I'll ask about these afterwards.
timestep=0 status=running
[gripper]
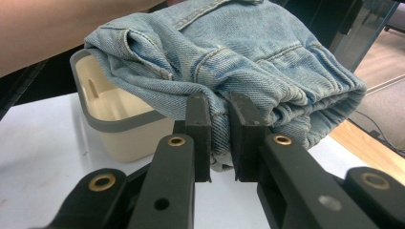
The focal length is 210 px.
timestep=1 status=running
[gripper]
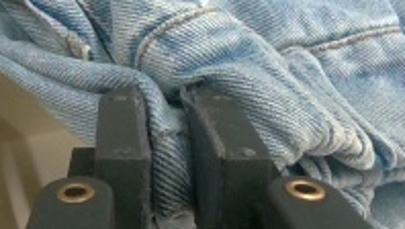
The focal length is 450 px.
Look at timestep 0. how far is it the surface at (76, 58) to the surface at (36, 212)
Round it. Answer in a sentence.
The real-world distance between the surface at (76, 58) and the surface at (36, 212) is approximately 0.22 m.
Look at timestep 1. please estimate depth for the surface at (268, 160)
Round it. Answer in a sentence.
The estimated depth of the surface at (268, 160) from the camera is 0.08 m.
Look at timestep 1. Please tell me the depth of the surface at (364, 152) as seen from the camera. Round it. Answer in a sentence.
The surface at (364, 152) has a depth from the camera of 0.13 m.
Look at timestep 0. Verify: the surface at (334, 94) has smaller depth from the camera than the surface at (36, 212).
Yes.
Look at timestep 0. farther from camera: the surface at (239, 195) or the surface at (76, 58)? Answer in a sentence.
From the camera's viewpoint, the farther of the surface at (239, 195) and the surface at (76, 58) is the surface at (76, 58).
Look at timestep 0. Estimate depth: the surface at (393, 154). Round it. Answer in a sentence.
The distance between the camera and the surface at (393, 154) comes out to 0.37 m.
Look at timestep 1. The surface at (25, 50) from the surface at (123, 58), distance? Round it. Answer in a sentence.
A straight line from the surface at (25, 50) to the surface at (123, 58) would be 0.03 m long.
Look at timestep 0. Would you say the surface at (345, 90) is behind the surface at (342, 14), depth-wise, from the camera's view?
No.
